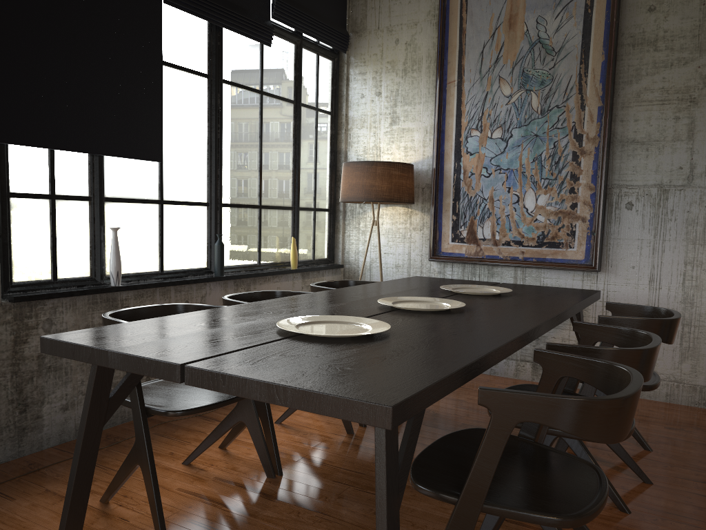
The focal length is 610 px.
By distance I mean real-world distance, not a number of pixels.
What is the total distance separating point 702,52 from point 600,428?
441cm

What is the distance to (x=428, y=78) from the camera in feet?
20.3

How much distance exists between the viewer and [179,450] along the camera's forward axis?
12.9 feet

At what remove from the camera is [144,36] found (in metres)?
4.32

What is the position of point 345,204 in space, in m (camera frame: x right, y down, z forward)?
(-0.09, -0.89, 6.80)

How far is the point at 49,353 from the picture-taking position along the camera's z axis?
8.10 ft

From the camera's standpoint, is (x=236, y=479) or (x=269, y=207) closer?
(x=236, y=479)

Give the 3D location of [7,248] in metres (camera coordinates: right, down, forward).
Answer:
(-2.06, -0.21, 3.64)

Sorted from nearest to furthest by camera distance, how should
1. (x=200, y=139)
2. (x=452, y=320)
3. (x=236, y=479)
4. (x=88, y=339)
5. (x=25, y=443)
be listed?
(x=88, y=339) < (x=452, y=320) < (x=236, y=479) < (x=25, y=443) < (x=200, y=139)

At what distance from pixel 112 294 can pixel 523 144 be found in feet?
12.6

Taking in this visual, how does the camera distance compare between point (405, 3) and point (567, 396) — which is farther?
point (405, 3)

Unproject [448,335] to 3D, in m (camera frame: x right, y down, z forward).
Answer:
(0.43, 0.23, 2.78)

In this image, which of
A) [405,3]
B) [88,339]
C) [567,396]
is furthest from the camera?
[405,3]

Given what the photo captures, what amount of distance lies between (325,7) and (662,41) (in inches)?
125

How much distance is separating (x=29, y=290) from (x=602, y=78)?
482 cm

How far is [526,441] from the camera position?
261cm

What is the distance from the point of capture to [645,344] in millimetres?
3051

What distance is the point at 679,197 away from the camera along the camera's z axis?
16.9 ft

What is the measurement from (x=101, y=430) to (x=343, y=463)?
1.61 metres

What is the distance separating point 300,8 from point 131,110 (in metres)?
2.33

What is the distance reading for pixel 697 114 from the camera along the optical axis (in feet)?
16.5

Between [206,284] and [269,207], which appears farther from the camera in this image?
[269,207]

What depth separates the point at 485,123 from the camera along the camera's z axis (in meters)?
5.88
